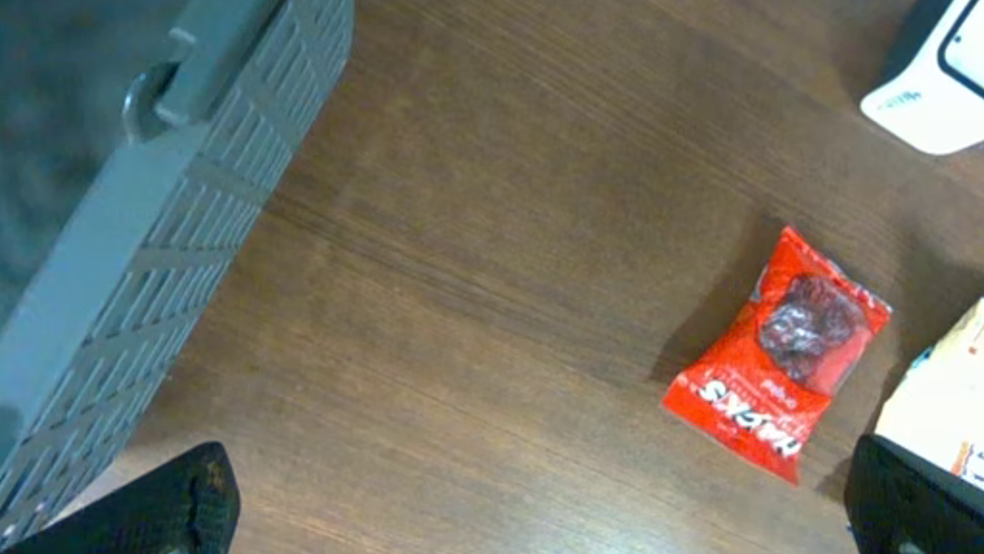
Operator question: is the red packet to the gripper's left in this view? No.
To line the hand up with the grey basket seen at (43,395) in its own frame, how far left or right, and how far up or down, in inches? Left: 4.7 inches, down: 0.9 inches.
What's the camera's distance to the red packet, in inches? 17.6 inches.
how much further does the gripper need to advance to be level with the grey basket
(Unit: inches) 1.9 inches.
